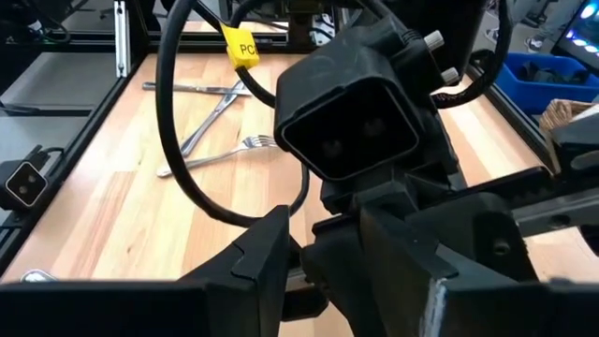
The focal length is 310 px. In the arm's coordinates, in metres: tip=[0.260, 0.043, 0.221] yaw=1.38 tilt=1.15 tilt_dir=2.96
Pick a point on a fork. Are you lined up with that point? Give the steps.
Fork: pixel (255, 141)
Where the gripper would land, going straight down: (325, 241)
Gap right in the picture ≈ -0.083 m
Gap up in the picture ≈ 0.307 m
Picture right, in the arm's axes = (cos(yaw), sin(yaw)) = (cos(1.38), sin(1.38)) = (0.190, 0.982)
Picture up, in the arm's axes = (-sin(yaw), cos(yaw)) = (-0.982, 0.190)
Move = gap right · picture right + gap up · picture up = -0.083 · (0.190, 0.982) + 0.307 · (-0.982, 0.190) = (-0.317, -0.023) m
Target = tip + move = (0.260, 0.043) + (-0.317, -0.023) = (-0.057, 0.020) m
Distance to move = √((-0.317)² + (-0.023)²) = 0.318 m
Lined up (within 0.02 m)? 0.318 ≥ 0.02, so no
